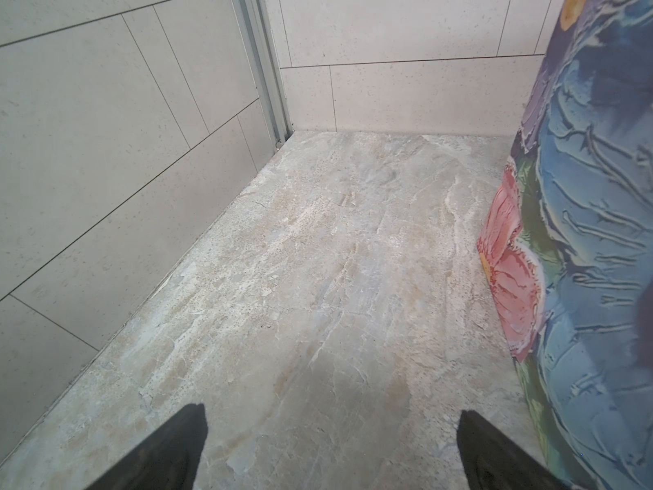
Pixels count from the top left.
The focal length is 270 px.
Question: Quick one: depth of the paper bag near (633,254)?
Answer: Approximately 4 in

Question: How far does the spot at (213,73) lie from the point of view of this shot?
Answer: Approximately 14 in

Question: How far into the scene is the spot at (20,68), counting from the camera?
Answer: Approximately 8 in

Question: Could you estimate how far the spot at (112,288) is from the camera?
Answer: Approximately 11 in

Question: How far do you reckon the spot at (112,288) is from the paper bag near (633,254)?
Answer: Approximately 15 in

